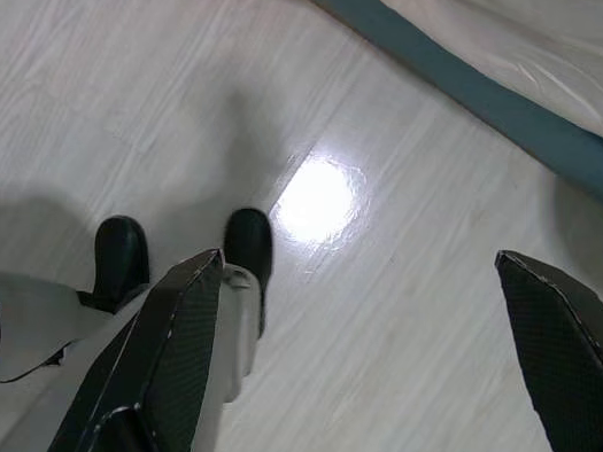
Work out how far pixel x=136, y=267 is from the camera's viewpoint.
Depth: 64.8 cm.
How far is pixel x=185, y=375 from pixel x=508, y=52?
Close to 40.0 cm.
What depth does the camera see pixel x=185, y=375 at?
About 8.5 cm.
How far back from the lens is pixel x=294, y=73?
64.9 cm, roughly.
